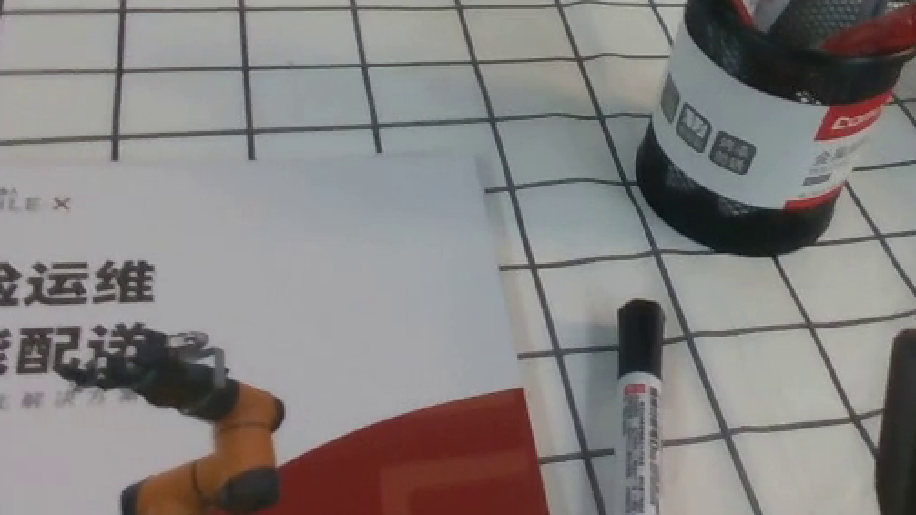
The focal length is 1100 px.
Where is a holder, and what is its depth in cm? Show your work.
Position in the image: (762, 121)
Edges: (670, 60), (878, 112)
Size in the image = √((878 - 670)² + (112 - 60)²) = 214 px
Physical size ≈ 7.4 cm
Depth = focal length × physical size / size in the image = 1100 × 7.4 / 214 = 38.0 cm
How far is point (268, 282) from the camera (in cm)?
37.2
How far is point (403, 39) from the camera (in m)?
0.485
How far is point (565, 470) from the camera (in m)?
0.341
